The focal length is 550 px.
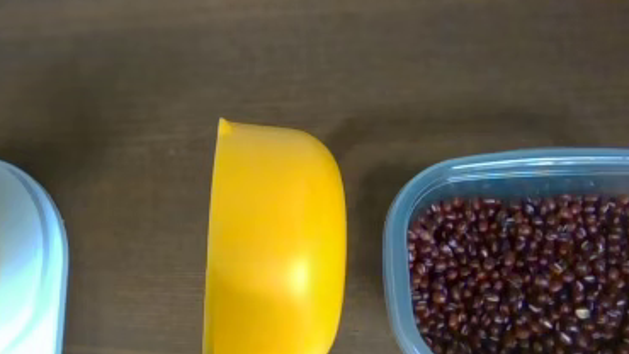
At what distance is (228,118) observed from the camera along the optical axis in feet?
1.265

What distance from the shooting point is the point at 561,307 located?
298mm

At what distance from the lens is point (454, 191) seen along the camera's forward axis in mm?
307

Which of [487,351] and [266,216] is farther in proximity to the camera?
[487,351]

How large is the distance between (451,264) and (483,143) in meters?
0.103

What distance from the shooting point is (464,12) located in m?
0.414

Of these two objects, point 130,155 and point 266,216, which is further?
point 130,155

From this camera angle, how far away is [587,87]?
0.394 m

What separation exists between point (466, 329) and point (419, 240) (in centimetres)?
5.1

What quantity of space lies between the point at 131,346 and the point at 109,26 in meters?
0.242

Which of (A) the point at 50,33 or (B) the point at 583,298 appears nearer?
(B) the point at 583,298

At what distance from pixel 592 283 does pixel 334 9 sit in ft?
0.798

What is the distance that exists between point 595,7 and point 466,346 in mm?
258

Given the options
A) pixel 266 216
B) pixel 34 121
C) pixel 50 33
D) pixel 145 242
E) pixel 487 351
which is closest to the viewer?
pixel 266 216

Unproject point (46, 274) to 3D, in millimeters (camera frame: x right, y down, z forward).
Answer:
(-167, 61, 320)

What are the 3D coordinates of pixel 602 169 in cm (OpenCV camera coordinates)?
(13.9, -0.3, 30.0)

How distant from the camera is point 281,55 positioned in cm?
40.3

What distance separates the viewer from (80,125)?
1.258 ft

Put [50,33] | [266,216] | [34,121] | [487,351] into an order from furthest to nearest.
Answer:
[50,33] > [34,121] > [487,351] > [266,216]

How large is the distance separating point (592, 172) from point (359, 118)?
14.2 centimetres

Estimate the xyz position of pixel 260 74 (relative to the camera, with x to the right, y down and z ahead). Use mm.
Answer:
(-39, -73, 397)

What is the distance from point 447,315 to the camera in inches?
11.81

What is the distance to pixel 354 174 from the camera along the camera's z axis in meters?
0.372
